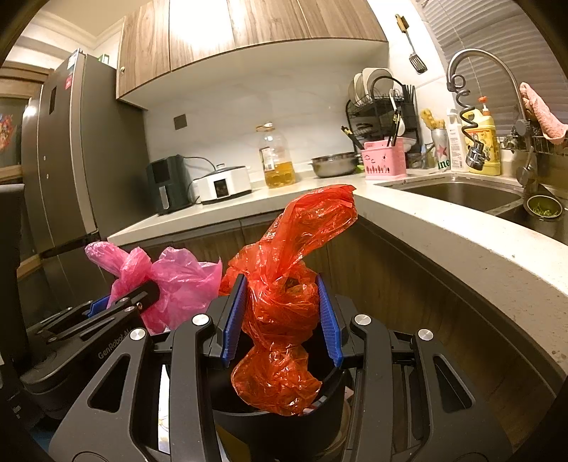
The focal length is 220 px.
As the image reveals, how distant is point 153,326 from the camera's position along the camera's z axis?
0.15m

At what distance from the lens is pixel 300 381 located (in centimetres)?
9.2

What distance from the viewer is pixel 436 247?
8.00 inches

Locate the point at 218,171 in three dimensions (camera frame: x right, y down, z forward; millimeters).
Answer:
(-303, -263, 984)

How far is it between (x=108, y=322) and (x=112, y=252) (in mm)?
79

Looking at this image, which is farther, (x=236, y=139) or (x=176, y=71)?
(x=236, y=139)

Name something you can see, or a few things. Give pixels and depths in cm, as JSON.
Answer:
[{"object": "red bag", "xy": [284, 302], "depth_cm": 10.4}]

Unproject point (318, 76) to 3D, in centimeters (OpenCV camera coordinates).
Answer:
(23.8, -94.5, 112.0)

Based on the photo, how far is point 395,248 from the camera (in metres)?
0.38

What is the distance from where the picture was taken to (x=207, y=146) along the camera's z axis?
47.54 inches

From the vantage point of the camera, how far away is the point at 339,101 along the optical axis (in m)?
1.17

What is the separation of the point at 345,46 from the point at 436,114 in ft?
2.03

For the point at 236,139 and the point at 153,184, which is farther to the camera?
the point at 236,139

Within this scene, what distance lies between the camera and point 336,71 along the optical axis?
1105 millimetres

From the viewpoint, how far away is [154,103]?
1070 mm

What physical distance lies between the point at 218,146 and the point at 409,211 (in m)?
1.19

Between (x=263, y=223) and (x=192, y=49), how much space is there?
3.116ft

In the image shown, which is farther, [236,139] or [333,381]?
[236,139]
